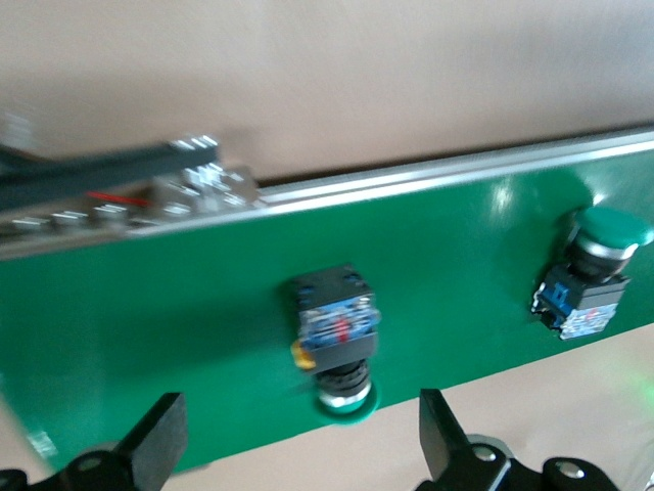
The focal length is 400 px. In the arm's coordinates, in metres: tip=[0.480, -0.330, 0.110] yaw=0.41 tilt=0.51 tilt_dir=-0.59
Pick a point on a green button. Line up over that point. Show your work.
Green button: at (614, 229)
Where the gripper would land: (282, 328)
Gap right in the picture ≈ 0.183 m
Gap up in the picture ≈ 0.036 m
Picture right, in the arm's axes = (cos(yaw), sin(yaw)) = (cos(0.41), sin(0.41)) = (0.917, 0.399)
Picture up, in the arm's axes = (-sin(yaw), cos(yaw)) = (-0.399, 0.917)
Move = gap right × picture right + gap up × picture up = 0.183 × (0.917, 0.399) + 0.036 × (-0.399, 0.917) = (0.153, 0.106) m
New position = tip + move = (0.480, -0.330) + (0.153, 0.106) = (0.633, -0.224) m
Distance to move = √(0.153² + 0.106²) = 0.186 m
Lined up before the move (within 0.02 m)? 0.186 ≥ 0.02, so no
